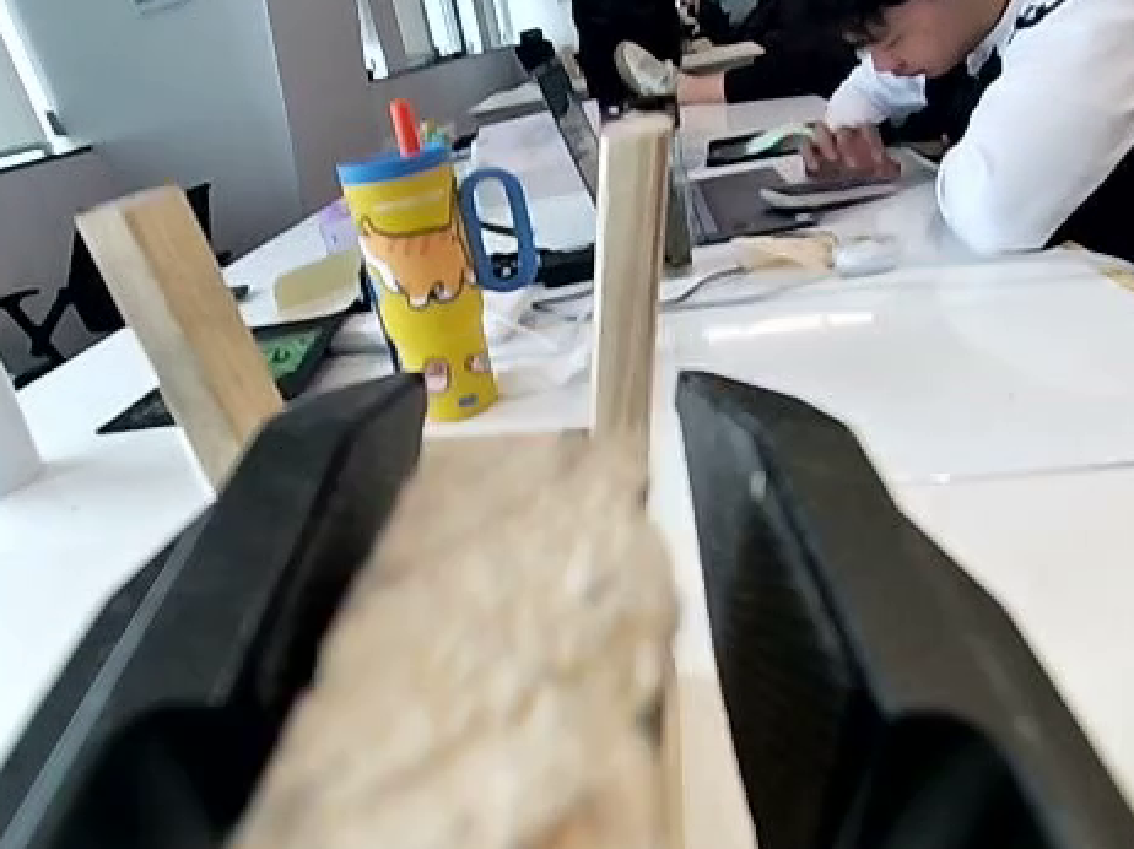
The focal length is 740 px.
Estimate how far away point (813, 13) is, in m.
0.79
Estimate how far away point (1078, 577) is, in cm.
32.7
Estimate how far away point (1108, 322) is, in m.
0.53
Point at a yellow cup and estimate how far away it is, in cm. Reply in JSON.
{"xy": [423, 246], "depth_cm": 54.4}
